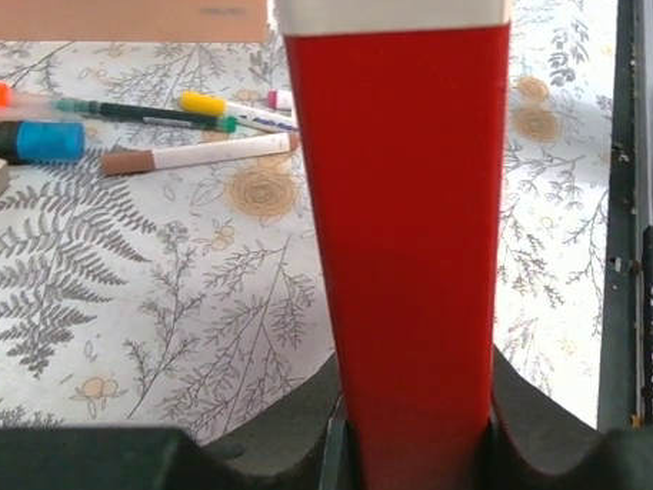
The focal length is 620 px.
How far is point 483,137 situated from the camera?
0.059 meters

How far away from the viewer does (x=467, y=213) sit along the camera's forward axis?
65 millimetres

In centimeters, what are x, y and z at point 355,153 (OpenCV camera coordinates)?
(0.3, -0.9, 6.2)

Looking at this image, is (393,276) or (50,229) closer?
(393,276)

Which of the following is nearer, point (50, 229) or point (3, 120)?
point (50, 229)

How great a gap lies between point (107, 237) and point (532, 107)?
1.068 ft

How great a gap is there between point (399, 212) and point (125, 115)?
0.402 m

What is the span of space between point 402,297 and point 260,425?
0.030m

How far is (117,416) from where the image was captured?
329mm

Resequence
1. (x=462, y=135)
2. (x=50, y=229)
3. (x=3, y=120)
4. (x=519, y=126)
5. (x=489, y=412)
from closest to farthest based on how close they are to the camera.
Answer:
(x=462, y=135)
(x=489, y=412)
(x=50, y=229)
(x=3, y=120)
(x=519, y=126)

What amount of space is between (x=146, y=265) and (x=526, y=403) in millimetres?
319

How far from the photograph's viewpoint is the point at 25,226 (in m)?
0.388

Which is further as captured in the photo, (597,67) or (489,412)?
(597,67)

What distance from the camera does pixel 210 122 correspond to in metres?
0.437

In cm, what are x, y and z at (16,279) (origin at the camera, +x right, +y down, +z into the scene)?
(-16.7, 1.9, 36.9)

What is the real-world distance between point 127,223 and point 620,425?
1.048 ft

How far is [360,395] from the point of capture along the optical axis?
0.083 m

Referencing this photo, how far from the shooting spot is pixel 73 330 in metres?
0.353

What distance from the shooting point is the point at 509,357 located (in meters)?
0.356

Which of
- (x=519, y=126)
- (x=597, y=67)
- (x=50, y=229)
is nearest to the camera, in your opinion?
(x=50, y=229)

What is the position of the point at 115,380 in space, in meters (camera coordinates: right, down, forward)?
(-0.107, 0.071, 0.339)

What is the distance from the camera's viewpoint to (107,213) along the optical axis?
39.7 cm
